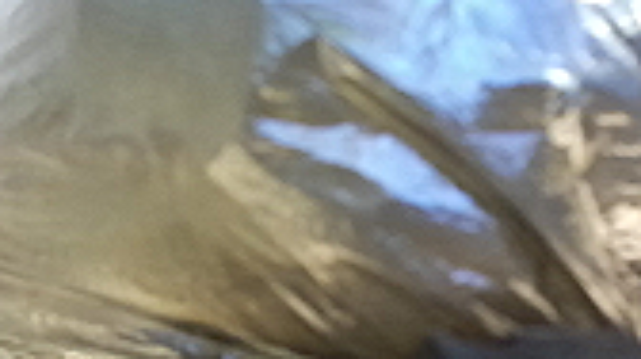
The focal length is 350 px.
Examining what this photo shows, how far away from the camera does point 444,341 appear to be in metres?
0.240

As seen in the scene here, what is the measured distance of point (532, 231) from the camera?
9.10 inches
